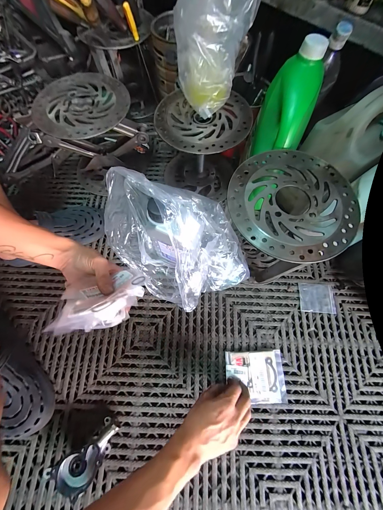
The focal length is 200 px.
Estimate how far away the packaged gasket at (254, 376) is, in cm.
43.3
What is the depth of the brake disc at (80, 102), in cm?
44.7
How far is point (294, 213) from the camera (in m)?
0.322
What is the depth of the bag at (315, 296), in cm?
49.4
